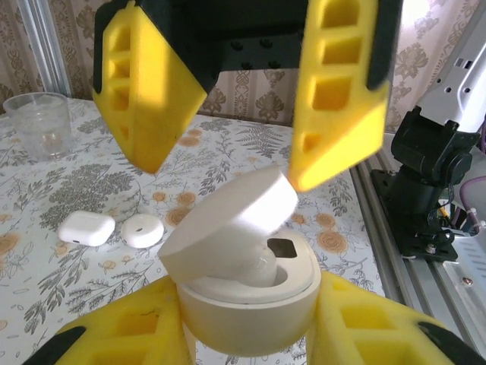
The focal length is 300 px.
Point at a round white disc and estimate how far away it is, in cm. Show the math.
Pixel: (143, 230)
Edges: (121, 231), (163, 231)
Span in pixels = 163 - 121 = 42 px
Real span ≈ 4.9 cm
Distance from the camera = focal length · real span / span in pixels = 300 · 4.9 / 42 = 35.0 cm
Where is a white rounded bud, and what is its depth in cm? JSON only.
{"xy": [257, 268], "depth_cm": 6.8}
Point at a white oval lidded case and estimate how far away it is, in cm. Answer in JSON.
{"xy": [250, 305], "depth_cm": 6.4}
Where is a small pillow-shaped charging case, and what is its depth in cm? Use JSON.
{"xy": [85, 227], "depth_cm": 34.1}
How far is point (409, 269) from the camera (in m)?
0.359
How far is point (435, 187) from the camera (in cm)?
39.5
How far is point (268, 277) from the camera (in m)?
0.069
